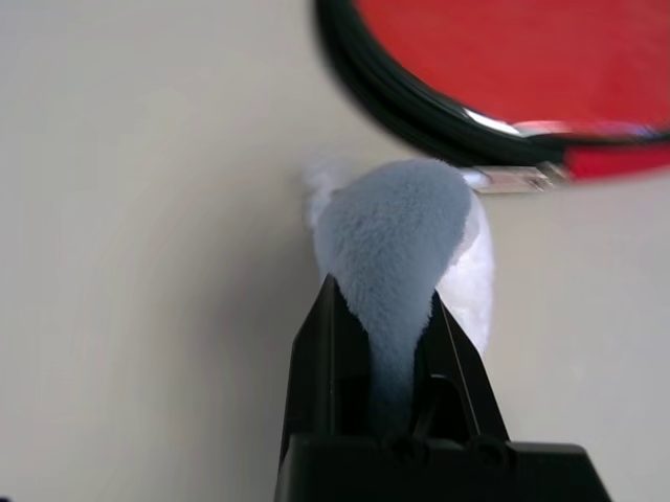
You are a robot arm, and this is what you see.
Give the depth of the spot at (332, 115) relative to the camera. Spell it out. twenty centimetres
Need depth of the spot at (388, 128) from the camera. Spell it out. twenty centimetres
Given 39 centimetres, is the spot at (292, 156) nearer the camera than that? yes
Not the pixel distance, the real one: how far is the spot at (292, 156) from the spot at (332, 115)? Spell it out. three centimetres
